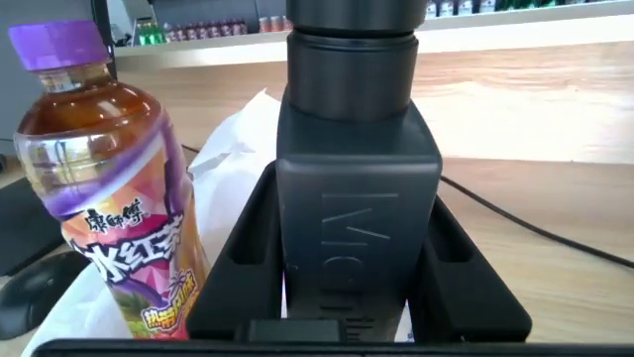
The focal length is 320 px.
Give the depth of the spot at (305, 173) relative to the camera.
3in.
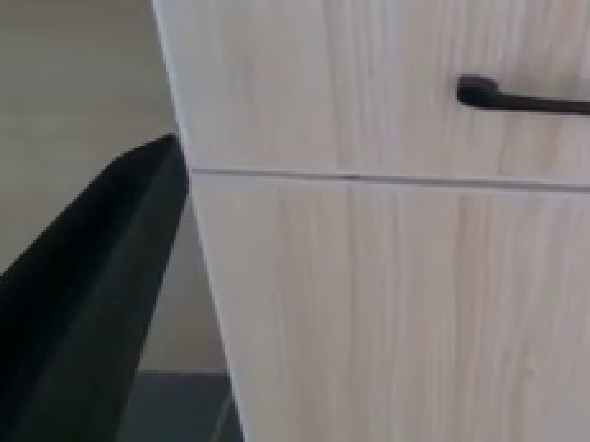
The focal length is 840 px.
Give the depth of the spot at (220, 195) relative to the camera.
19in.
